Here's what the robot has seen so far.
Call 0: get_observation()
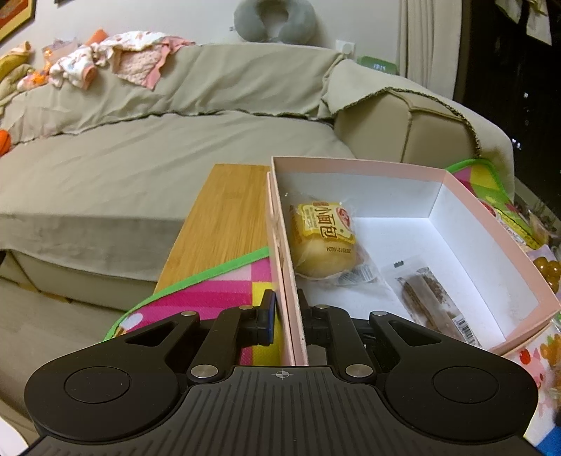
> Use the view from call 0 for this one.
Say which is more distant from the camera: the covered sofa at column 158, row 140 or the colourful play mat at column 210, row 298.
The covered sofa.
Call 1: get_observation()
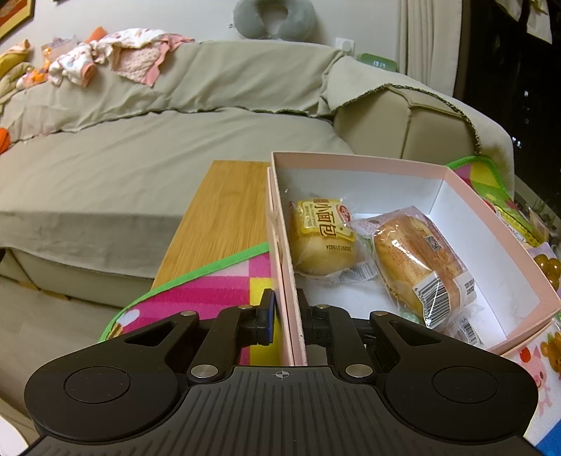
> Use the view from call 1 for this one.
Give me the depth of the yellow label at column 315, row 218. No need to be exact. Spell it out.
One hundred ninety-two millimetres.
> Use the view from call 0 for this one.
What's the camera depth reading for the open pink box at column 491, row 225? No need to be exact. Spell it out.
One hundred seventy-two millimetres.
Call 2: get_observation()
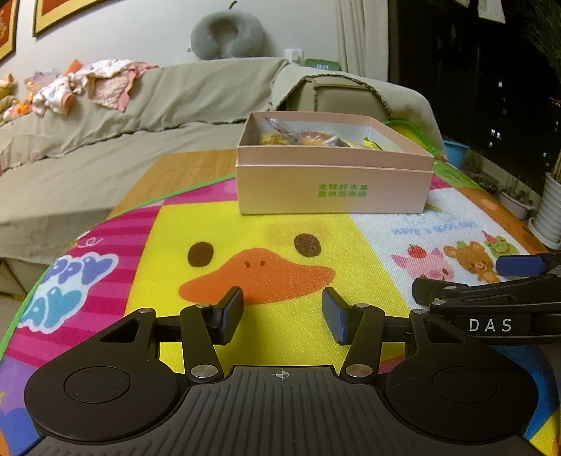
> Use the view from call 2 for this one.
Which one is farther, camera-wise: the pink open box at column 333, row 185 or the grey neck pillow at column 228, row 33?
The grey neck pillow.
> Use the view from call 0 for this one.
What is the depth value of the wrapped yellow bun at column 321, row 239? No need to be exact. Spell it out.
One hundred eighty-five millimetres.
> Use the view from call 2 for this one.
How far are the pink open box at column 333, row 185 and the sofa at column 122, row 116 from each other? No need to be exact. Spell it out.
One thousand sixty-one millimetres.
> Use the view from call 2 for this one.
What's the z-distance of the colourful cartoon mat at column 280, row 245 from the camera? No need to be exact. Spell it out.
Two hundred fifteen millimetres.
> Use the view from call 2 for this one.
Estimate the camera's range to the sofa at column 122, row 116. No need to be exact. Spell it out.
Eight hundred eighty-three millimetres.
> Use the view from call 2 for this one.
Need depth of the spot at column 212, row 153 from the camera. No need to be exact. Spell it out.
Four hundred forty-three millimetres.
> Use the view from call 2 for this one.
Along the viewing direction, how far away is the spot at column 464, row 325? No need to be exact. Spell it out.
Ninety-four millimetres.
